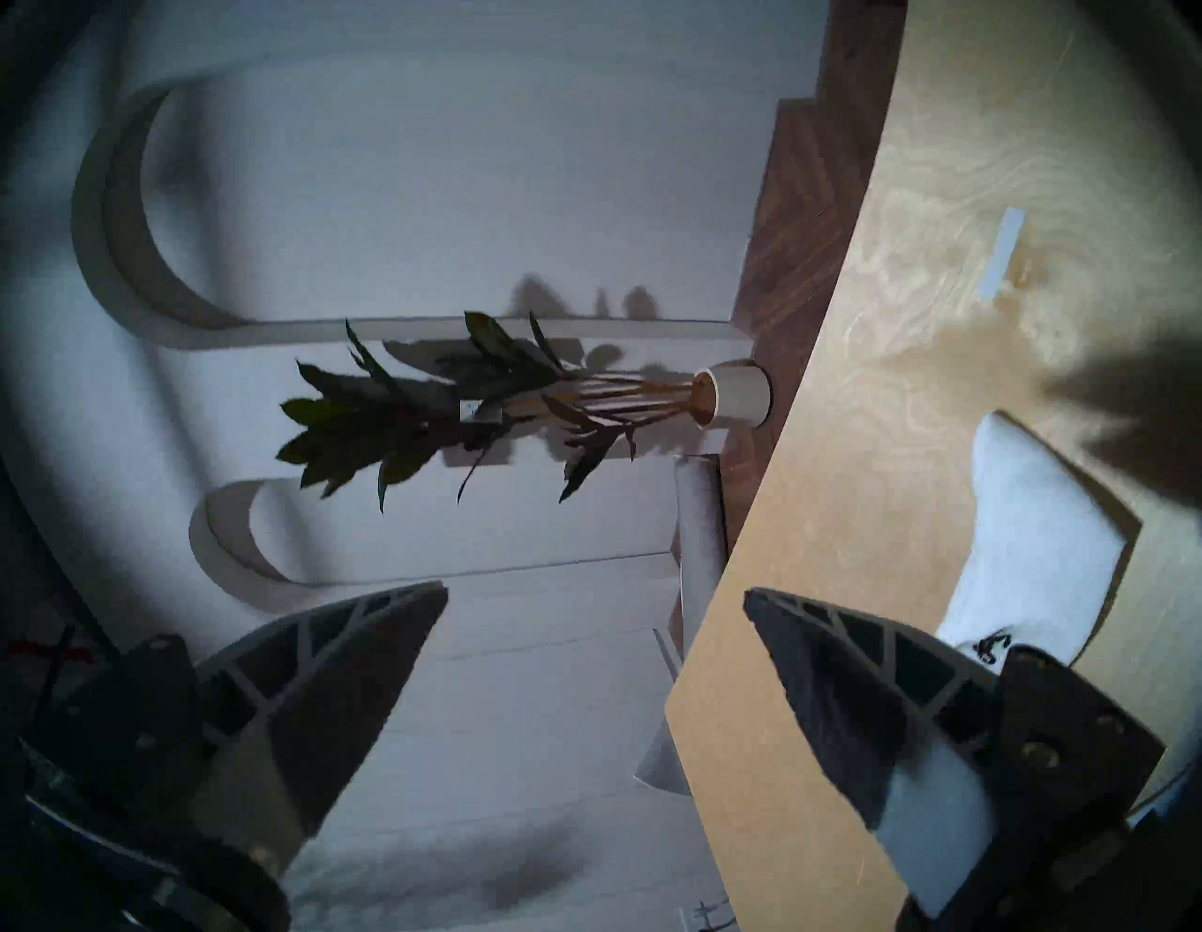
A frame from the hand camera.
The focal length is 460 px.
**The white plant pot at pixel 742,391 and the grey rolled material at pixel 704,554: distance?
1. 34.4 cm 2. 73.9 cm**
2

